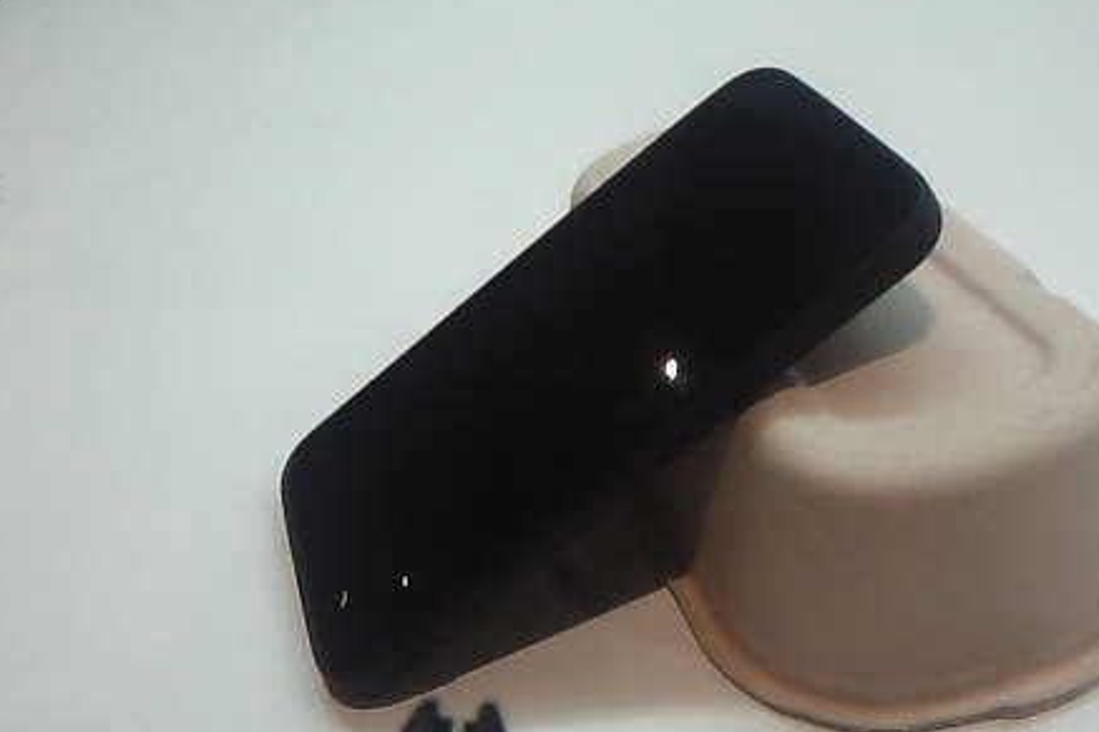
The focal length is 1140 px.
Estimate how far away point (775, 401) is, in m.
0.230
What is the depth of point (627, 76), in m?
0.480
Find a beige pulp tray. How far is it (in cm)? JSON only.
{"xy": [944, 486], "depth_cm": 21.3}
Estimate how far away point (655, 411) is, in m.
0.234
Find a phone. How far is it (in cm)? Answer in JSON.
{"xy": [604, 366], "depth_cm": 24.7}
